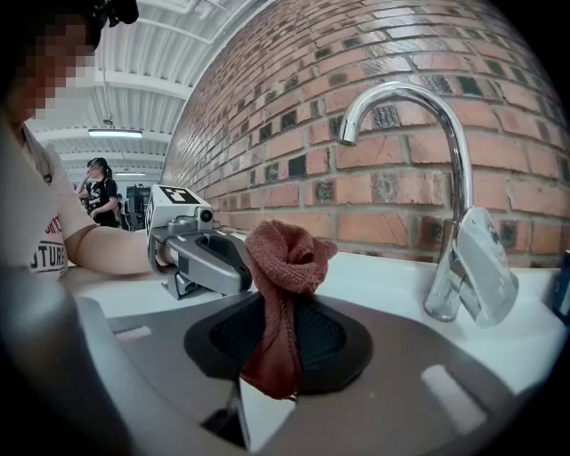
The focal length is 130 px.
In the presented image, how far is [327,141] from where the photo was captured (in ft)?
0.731

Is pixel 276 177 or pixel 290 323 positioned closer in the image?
pixel 290 323

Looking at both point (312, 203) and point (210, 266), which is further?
point (312, 203)

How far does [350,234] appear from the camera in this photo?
0.705 ft

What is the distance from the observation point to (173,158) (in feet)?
4.941

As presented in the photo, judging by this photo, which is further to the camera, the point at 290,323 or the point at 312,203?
the point at 312,203

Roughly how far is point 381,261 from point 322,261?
14.6cm

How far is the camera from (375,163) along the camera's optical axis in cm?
17.7

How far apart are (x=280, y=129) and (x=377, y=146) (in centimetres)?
22.2

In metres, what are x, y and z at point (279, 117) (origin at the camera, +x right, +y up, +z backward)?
(-0.011, 0.275, -0.286)

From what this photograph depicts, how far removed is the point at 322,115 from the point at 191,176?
36.52 inches

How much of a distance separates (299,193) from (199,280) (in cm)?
23.1

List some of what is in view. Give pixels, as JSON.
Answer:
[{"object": "cloth", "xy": [286, 259]}]

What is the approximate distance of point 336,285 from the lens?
0.198 meters

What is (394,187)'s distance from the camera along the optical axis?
0.164m

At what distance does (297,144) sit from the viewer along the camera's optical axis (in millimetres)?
265

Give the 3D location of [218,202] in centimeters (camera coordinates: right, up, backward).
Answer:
(-26.6, 9.5, -51.6)

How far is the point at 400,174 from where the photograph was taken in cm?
15.6
